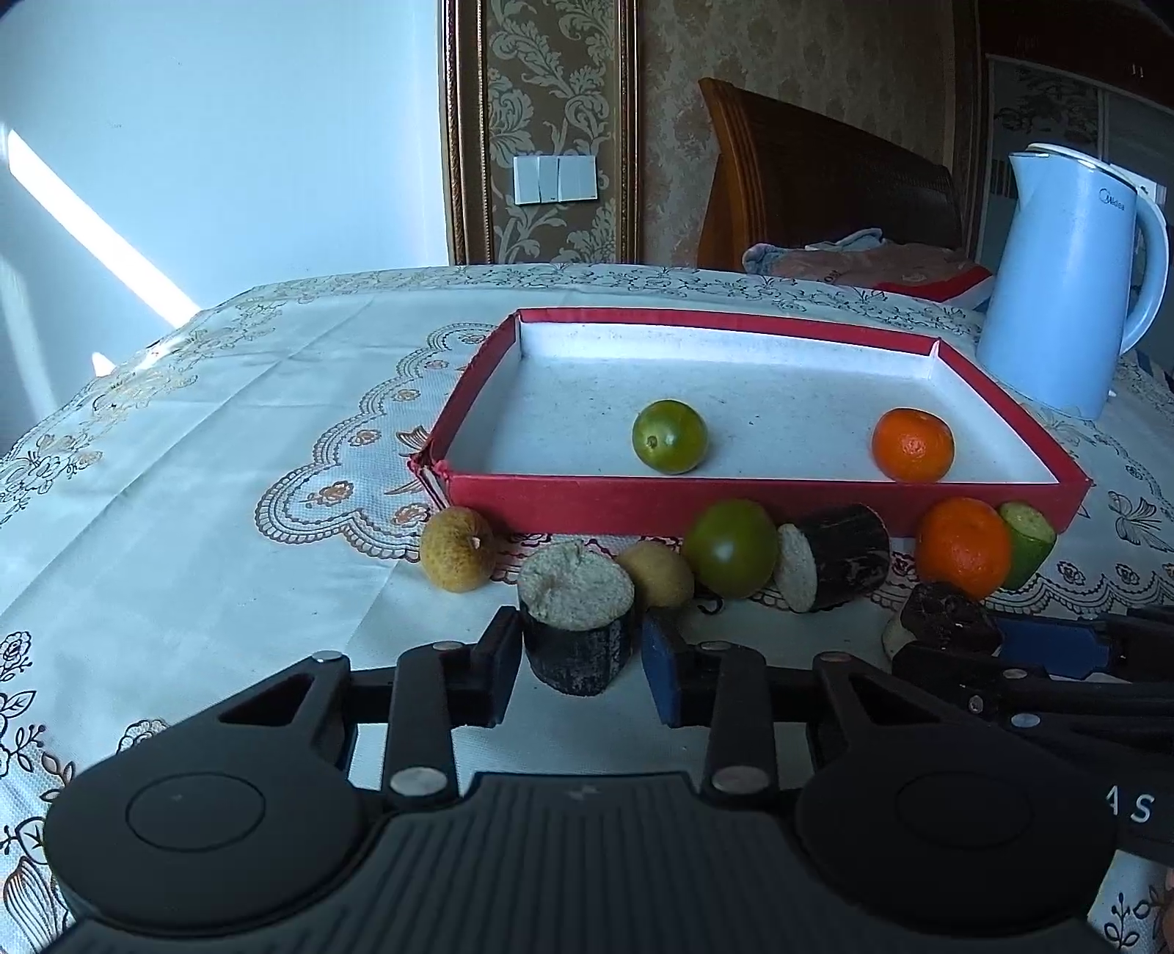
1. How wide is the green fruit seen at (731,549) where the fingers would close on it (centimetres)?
The width of the green fruit seen at (731,549) is 3.3cm.
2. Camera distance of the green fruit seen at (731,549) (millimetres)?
From the lens, the green fruit seen at (731,549) is about 178mm away.
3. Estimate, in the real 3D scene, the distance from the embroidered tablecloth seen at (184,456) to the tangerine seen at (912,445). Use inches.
distance from the embroidered tablecloth seen at (184,456) to the tangerine seen at (912,445) is roughly 16.0in
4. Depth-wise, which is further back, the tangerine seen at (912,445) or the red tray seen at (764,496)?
Looking at the tangerine seen at (912,445) and the red tray seen at (764,496), the one further back is the tangerine.
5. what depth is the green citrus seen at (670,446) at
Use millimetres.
The depth of the green citrus seen at (670,446) is 238mm.
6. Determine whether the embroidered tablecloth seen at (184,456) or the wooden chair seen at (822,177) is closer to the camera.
Looking at the embroidered tablecloth seen at (184,456) and the wooden chair seen at (822,177), what sits nearer the lens is the embroidered tablecloth.
